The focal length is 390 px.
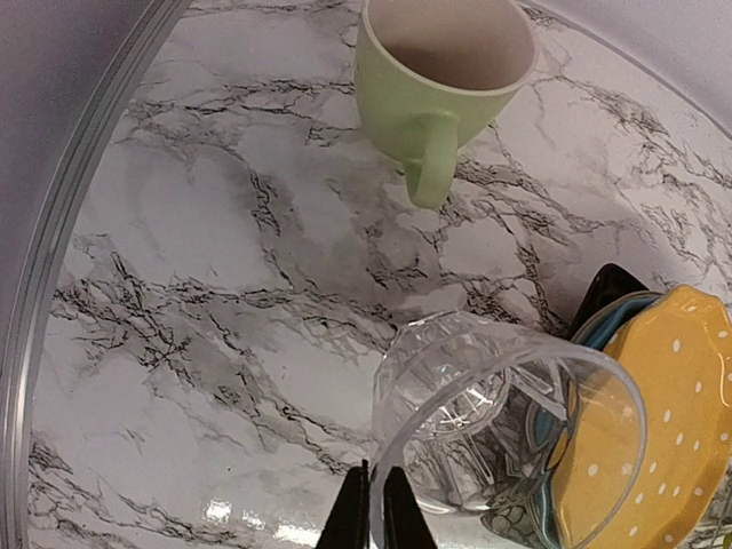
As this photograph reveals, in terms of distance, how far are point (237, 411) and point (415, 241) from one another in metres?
0.15

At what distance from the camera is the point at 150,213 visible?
214mm

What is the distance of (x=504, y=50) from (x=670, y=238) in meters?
0.23

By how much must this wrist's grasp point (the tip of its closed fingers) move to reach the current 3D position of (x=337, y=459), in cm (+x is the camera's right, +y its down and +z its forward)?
(-2.2, 5.2, 12.0)

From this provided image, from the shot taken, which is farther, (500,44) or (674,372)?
(674,372)

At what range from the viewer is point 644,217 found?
0.845 feet

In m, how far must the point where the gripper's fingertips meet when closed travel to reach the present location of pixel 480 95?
0.14

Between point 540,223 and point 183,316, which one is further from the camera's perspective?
point 540,223

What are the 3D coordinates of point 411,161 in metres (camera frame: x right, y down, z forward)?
(0.021, -0.067, 0.209)

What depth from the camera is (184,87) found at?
0.22 meters

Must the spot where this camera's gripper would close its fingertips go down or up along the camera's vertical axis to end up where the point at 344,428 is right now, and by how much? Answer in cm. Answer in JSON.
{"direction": "down", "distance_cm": 3.2}

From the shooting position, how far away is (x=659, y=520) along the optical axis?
18.3cm

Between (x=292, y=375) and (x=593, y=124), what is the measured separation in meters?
0.29

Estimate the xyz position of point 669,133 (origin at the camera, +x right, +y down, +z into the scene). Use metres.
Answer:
(0.283, -0.142, 0.274)

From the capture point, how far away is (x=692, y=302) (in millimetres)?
179

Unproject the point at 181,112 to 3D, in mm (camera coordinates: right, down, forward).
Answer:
(-129, -115, 222)

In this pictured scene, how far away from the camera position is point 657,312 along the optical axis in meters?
0.17

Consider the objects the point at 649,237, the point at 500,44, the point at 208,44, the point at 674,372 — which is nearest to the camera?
the point at 500,44

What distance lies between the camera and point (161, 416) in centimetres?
20.2

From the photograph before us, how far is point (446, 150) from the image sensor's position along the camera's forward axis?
146 mm

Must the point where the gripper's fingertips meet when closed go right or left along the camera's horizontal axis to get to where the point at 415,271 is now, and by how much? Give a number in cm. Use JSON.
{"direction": "right", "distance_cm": 2.4}

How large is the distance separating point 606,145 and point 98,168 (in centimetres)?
38.1

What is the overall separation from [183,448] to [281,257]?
0.13 meters

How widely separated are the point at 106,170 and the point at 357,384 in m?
0.22

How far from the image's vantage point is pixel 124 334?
0.670ft

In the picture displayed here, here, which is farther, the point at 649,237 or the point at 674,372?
the point at 649,237

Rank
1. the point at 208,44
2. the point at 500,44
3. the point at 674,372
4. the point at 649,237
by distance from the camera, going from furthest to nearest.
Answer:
the point at 649,237 → the point at 208,44 → the point at 674,372 → the point at 500,44
